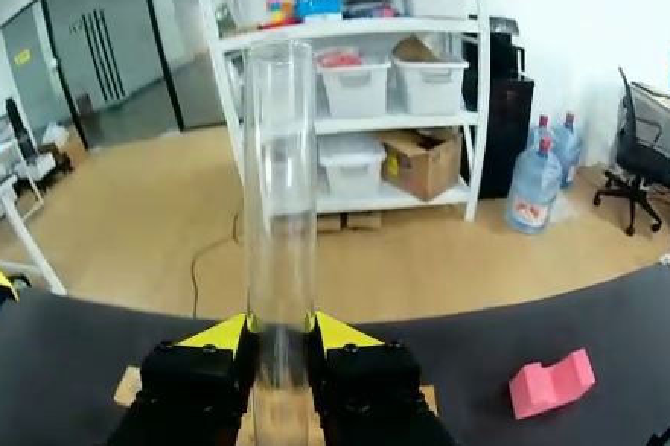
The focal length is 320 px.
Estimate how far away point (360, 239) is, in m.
1.556
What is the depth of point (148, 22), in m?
2.767
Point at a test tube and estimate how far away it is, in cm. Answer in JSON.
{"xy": [279, 89], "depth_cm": 8.8}
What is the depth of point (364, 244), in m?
1.528
